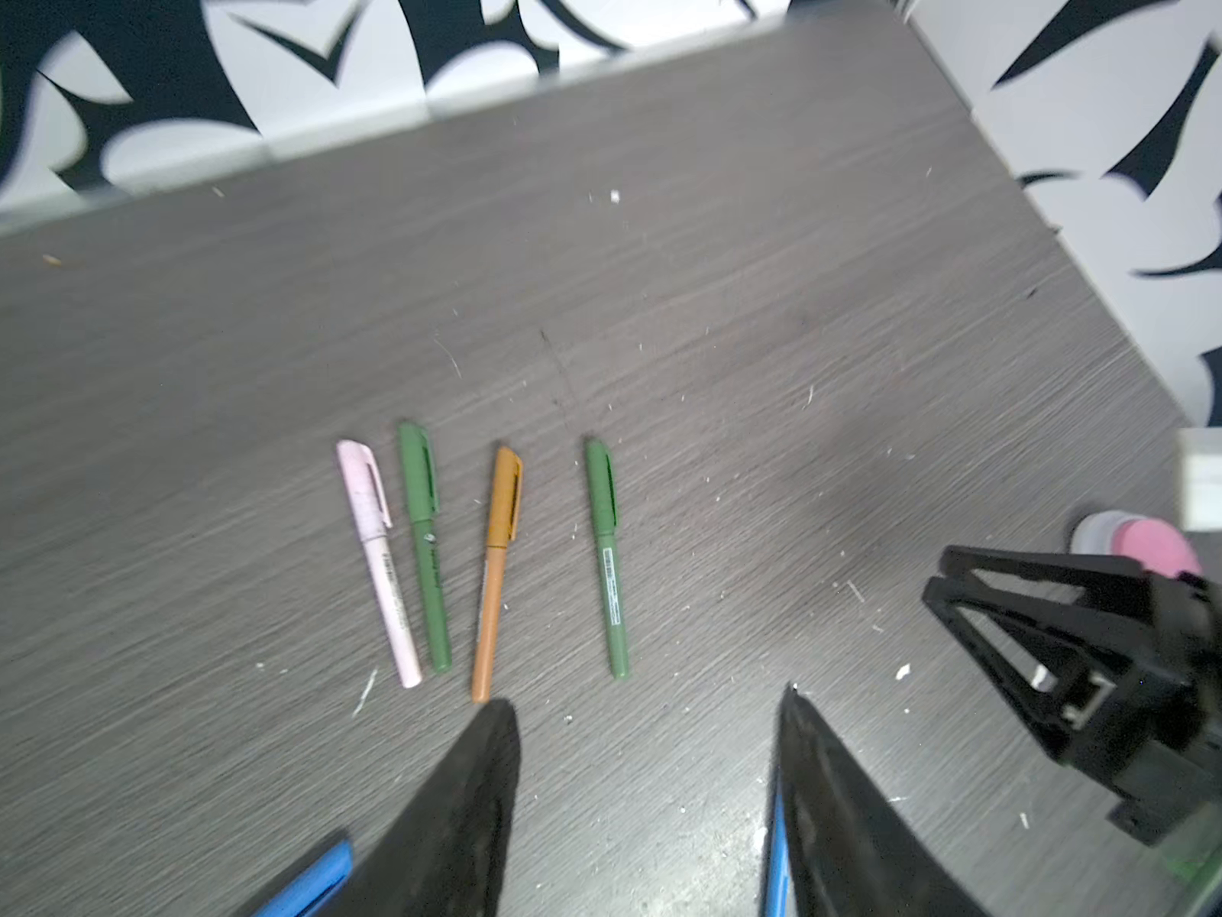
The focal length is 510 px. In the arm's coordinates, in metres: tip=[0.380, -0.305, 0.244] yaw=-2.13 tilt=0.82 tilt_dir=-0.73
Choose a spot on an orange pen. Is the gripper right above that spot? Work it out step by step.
Orange pen: at (509, 463)
Spot straight below the gripper: (565, 662)
Gap right in the picture ≈ -0.042 m
Gap up in the picture ≈ 0.110 m
Picture right, in the arm's axes = (cos(yaw), sin(yaw)) = (cos(-2.13), sin(-2.13)) = (-0.531, -0.848)
Picture up, in the arm's axes = (-sin(yaw), cos(yaw)) = (0.848, -0.531)
Move = gap right · picture right + gap up · picture up = -0.042 · (-0.531, -0.848) + 0.110 · (0.848, -0.531) = (0.116, -0.023) m
Goal = tip + move = (0.380, -0.305) + (0.116, -0.023) = (0.496, -0.328) m
Length of the move = √(0.116² + (-0.023)²) = 0.118 m
Lined up (within 0.02 m)? 0.118 ≥ 0.02, so no
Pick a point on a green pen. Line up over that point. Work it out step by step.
Green pen: at (417, 456)
Spot straight below the gripper: (565, 662)
Gap right in the picture ≈ -0.097 m
Gap up in the picture ≈ 0.112 m
Picture right, in the arm's axes = (cos(yaw), sin(yaw)) = (cos(-2.13), sin(-2.13)) = (-0.531, -0.848)
Picture up, in the arm's axes = (-sin(yaw), cos(yaw)) = (0.848, -0.531)
Move = gap right · picture right + gap up · picture up = -0.097 · (-0.531, -0.848) + 0.112 · (0.848, -0.531) = (0.146, 0.023) m
Goal = tip + move = (0.380, -0.305) + (0.146, 0.023) = (0.526, -0.282) m
Length of the move = √(0.146² + 0.023²) = 0.148 m
Lined up already (within 0.02 m)? 0.148 ≥ 0.02, so no
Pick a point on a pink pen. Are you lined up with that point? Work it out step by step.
Pink pen: at (356, 460)
Spot straight below the gripper: (565, 662)
Gap right in the picture ≈ -0.131 m
Gap up in the picture ≈ 0.107 m
Picture right, in the arm's axes = (cos(yaw), sin(yaw)) = (cos(-2.13), sin(-2.13)) = (-0.531, -0.848)
Picture up, in the arm's axes = (-sin(yaw), cos(yaw)) = (0.848, -0.531)
Move = gap right · picture right + gap up · picture up = -0.131 · (-0.531, -0.848) + 0.107 · (0.848, -0.531) = (0.160, 0.054) m
Goal = tip + move = (0.380, -0.305) + (0.160, 0.054) = (0.540, -0.251) m
Length of the move = √(0.160² + 0.054²) = 0.169 m
Lined up (within 0.02 m)? 0.169 ≥ 0.02, so no
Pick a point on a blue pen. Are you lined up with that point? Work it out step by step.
Blue pen: at (320, 880)
Spot straight below the gripper: (565, 662)
Gap right in the picture ≈ -0.117 m
Gap up in the picture ≈ -0.092 m
Picture right, in the arm's axes = (cos(yaw), sin(yaw)) = (cos(-2.13), sin(-2.13)) = (-0.531, -0.848)
Picture up, in the arm's axes = (-sin(yaw), cos(yaw)) = (0.848, -0.531)
Move = gap right · picture right + gap up · picture up = -0.117 · (-0.531, -0.848) + (-0.092) · (0.848, -0.531) = (-0.016, 0.148) m
Goal = tip + move = (0.380, -0.305) + (-0.016, 0.148) = (0.364, -0.157) m
Length of the move = √((-0.016)² + 0.148²) = 0.149 m
Lined up (within 0.02 m)? 0.149 ≥ 0.02, so no
